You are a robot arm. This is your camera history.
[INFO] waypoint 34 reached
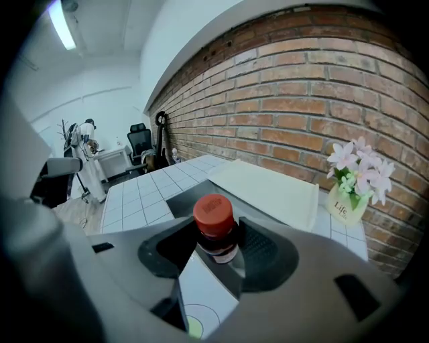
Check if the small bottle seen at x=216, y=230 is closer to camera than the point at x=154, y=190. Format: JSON {"value": true}
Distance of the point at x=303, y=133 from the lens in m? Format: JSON {"value_m": 0.266}
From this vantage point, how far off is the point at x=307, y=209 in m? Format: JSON {"value_m": 0.129}
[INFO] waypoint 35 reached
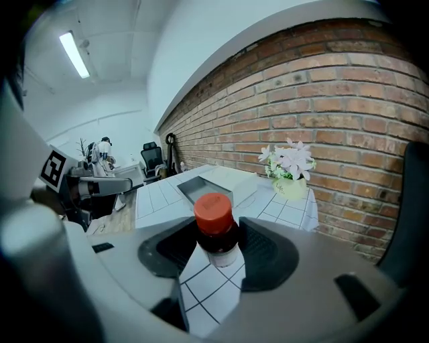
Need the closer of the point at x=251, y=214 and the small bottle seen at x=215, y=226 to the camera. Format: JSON {"value": "small bottle seen at x=215, y=226"}
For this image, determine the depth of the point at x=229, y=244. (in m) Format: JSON {"value_m": 0.095}
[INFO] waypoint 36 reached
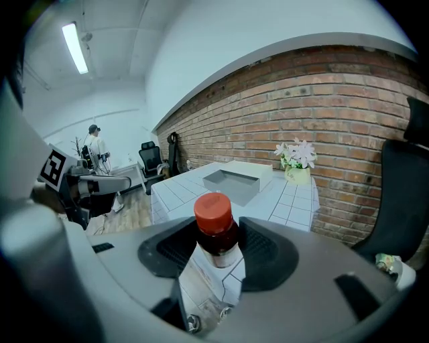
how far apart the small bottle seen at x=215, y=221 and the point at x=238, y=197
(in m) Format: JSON {"value_m": 0.274}
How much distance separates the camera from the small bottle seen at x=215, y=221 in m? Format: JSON {"value_m": 0.079}
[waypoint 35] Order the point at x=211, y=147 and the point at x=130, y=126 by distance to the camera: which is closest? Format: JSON {"value": "point at x=211, y=147"}
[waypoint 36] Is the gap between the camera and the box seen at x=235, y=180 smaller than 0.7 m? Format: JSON {"value": true}
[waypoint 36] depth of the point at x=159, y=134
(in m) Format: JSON {"value_m": 2.328}
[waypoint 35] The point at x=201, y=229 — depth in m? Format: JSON {"value_m": 0.090}
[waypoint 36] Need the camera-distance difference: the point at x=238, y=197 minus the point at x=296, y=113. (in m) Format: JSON {"value_m": -0.061}
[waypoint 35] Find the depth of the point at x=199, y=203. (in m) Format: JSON {"value_m": 0.094}
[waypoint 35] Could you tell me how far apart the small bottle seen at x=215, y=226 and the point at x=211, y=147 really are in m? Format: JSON {"value_m": 0.765}
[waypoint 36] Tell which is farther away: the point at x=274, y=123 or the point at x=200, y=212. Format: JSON {"value": "point at x=274, y=123"}
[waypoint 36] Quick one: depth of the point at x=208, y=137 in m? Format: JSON {"value_m": 0.969}
